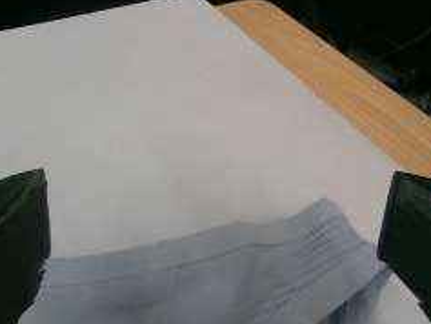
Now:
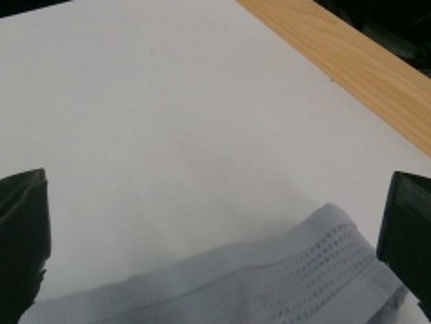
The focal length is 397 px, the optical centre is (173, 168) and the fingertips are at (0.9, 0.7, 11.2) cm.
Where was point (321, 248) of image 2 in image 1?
[315, 235]
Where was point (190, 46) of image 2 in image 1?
[189, 60]
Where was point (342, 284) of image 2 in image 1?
[332, 266]
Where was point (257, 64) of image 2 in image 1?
[249, 79]
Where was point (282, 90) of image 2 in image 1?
[272, 102]
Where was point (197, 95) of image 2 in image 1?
[195, 104]
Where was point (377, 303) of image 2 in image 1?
[361, 282]
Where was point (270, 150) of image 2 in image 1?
[261, 153]
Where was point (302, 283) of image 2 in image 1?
[297, 262]
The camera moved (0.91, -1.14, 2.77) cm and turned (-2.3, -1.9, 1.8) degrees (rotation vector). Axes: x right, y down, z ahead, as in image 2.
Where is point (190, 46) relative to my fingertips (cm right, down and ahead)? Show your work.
Same point in image 1: (189, 60)
Lens distortion: small
Without the rotation = (189, 60) rotated by (2.3, 1.9, -1.8) degrees = (199, 42)
Parallax in x = 199 - 190 = 9 px, too small to triangulate
Depth by eye ≈ 32.3 cm
Right of the camera = (x - centre x) * depth / focal length = (190 - 173) * 32.3 / 397 = 1.4 cm
Down from the camera = (y - centre y) * depth / focal length = (46 - 168) * 32.3 / 397 = -9.9 cm
Offset = (right, down, depth) - fingertips = (1.4, -9.9, 32.3) - (0.9, 0.7, 11.2) = (0.5, -10.6, 21.1) cm
If I closed now, would that point be between the fingertips? no
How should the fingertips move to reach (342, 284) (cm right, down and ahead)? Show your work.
Same point in image 1: (332, 266)
Lens distortion: small
Without the rotation = (332, 266) rotated by (2.3, 1.9, -1.8) degrees = (349, 245)
Parallax in y = 245 - 284 = -39 px
Pixels from centre = 245 - 168 = 77 px
Depth = (focal length * move down - pixels from centre * move ahead) / parallax = (397 * (-1.14) - 77 * 2.77) / (-39) = (-452.58 - 213.29) / (-39) = -665.87 / (-39) = 17.1 cm
Right of the camera = (x - centre x) * depth / focal length = (342 - 173) * 17.1 / 397 = 7.3 cm
Down from the camera = (y - centre y) * depth / focal length = (284 - 168) * 17.1 / 397 = 5.0 cm
Offset = (right, down, depth) - fingertips = (7.3, 5.0, 17.1) - (0.9, 0.7, 11.2) = (6.4, 4.3, 5.9) cm
If I closed now, would that point be between the fingertips? no
